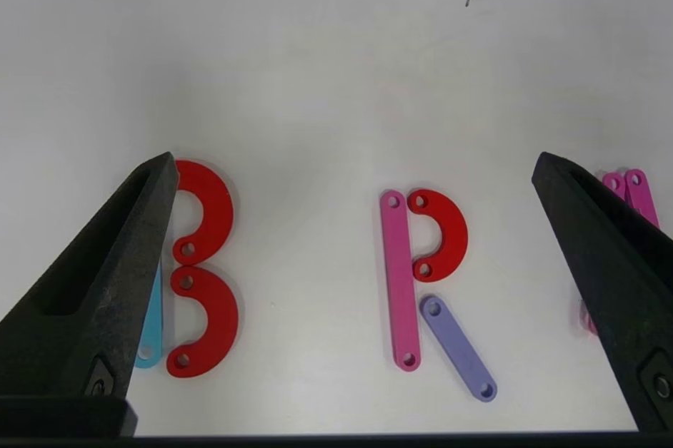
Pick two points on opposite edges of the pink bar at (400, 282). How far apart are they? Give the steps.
Actual size: about 13.1 cm
Opposite edges: (392, 190), (408, 371)
Size in the image = sqrt((408 - 392)^2 + (371 - 190)^2) = 182 px
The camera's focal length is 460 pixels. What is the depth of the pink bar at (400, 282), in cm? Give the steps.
Depth = focal length * actual size / size in the image = 460 * 13.1 / 182 = 33.1 cm
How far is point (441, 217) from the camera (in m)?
0.35
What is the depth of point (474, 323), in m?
0.35
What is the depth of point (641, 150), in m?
0.40
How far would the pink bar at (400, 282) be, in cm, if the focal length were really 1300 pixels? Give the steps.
Depth = focal length * actual size / size in the image = 1300 * 13.1 / 182 = 93.6 cm
